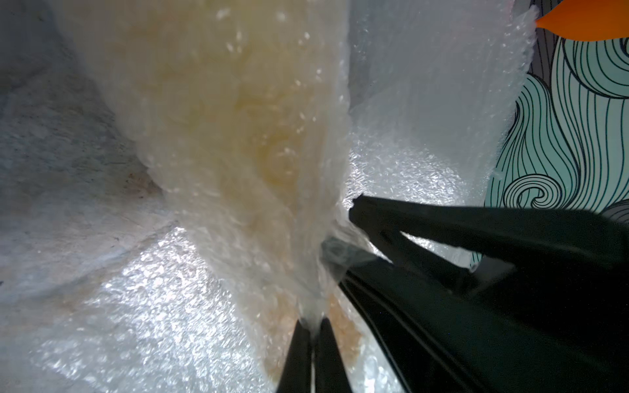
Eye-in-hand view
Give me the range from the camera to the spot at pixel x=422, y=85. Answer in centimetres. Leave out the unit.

26.0

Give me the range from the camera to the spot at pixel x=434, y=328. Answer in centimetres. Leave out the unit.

6.4

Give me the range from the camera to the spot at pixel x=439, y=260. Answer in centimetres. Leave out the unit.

11.3

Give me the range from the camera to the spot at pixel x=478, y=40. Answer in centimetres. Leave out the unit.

33.0

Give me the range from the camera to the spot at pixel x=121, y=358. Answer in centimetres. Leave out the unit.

12.8

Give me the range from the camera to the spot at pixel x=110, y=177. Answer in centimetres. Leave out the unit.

11.0

